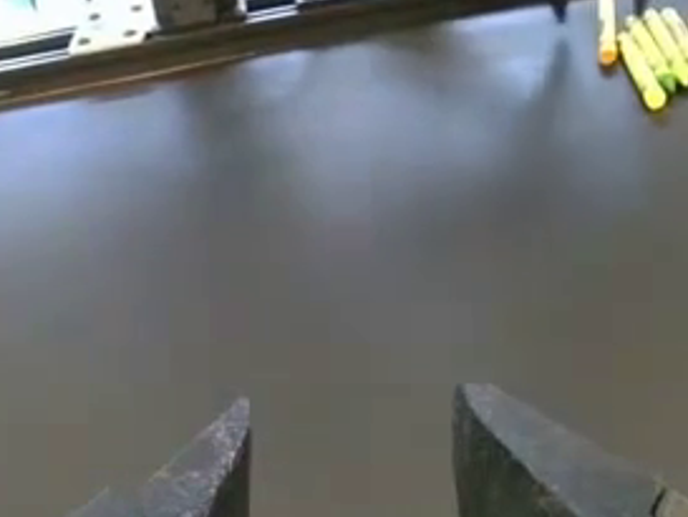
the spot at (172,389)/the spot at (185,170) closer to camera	The spot at (172,389)
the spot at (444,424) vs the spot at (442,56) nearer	The spot at (444,424)
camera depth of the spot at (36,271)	13.0 inches
